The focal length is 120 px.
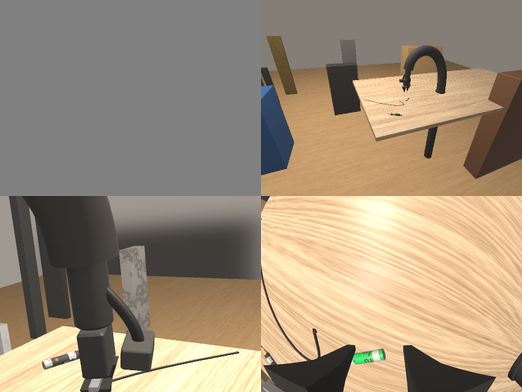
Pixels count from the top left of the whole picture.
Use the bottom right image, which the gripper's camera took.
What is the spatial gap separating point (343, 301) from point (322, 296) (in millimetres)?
28

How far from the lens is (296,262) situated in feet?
0.40

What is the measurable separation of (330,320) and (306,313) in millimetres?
39

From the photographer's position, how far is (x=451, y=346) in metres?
0.13

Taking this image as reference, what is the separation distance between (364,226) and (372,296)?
78 millimetres

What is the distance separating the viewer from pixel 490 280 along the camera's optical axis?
4.68 inches

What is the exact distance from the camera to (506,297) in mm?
121

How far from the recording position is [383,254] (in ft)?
0.39

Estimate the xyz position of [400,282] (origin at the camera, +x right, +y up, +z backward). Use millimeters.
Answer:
(9, 12, -123)

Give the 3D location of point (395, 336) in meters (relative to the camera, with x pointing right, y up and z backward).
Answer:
(0.005, -0.049, -0.131)

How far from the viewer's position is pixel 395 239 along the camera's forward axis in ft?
0.38

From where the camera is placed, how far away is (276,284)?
0.13 meters

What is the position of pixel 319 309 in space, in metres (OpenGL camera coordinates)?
(-0.090, -0.020, -0.129)

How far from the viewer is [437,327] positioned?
12.8cm

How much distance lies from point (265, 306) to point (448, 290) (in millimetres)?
304

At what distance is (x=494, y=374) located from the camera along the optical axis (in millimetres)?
140

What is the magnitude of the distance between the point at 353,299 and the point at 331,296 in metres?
0.03

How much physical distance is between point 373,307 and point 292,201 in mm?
232
